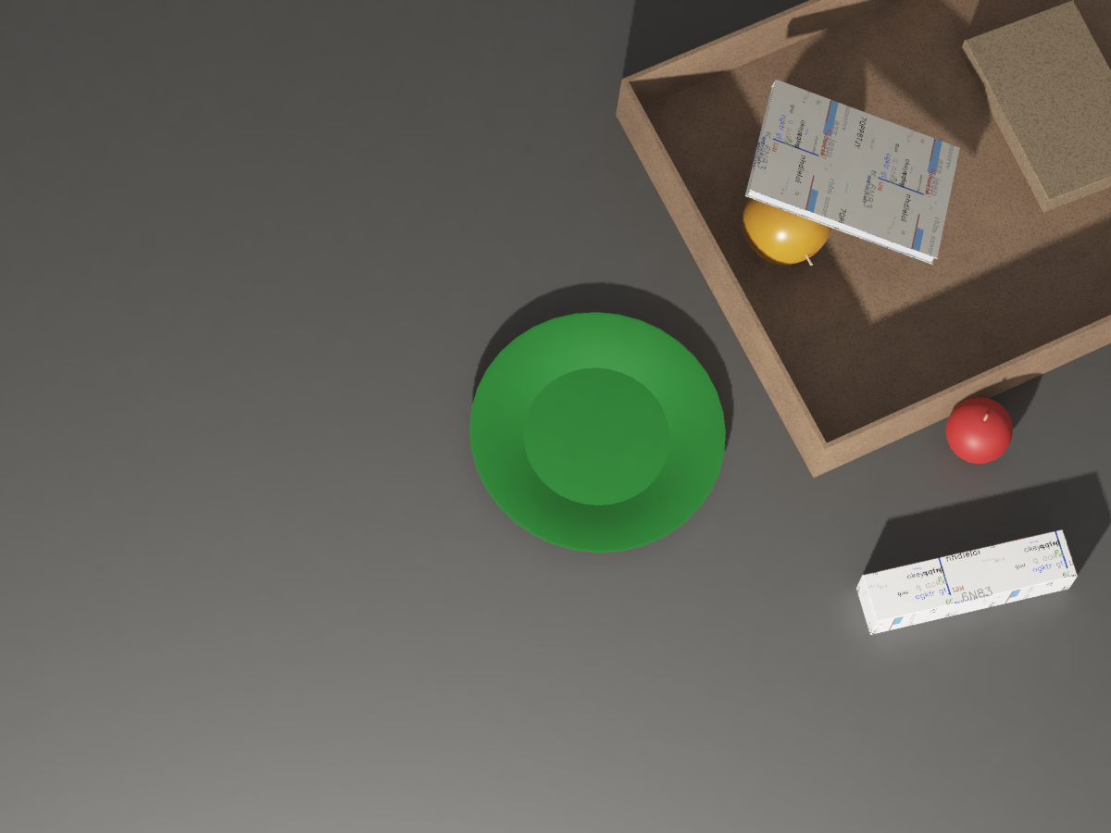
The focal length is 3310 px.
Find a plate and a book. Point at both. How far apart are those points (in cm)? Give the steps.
Plate: pixel (597, 432), depth ≈ 299.4 cm
Book: pixel (853, 171), depth ≈ 301.4 cm
Offset across the image ≈ 33.3 cm
Depth offset = 301.4 - 299.4 = 2.0 cm
Distance = √(offset across the image² + depth offset²) = √(33.3² + 2.0²) = 33.4 cm
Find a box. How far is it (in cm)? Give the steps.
Location: (966, 581)
Edge pixels: (862, 605), (1071, 557)
Apparent size = √((1071 - 862)² + (605 - 557)²) = 214 px
Real size ≈ 19.3 cm
Distance = focal length · real size / apparent size = 3310 · 19.3 / 214 = 298.5 cm
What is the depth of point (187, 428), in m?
2.98
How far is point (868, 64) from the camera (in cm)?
314.3
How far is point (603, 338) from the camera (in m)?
3.02
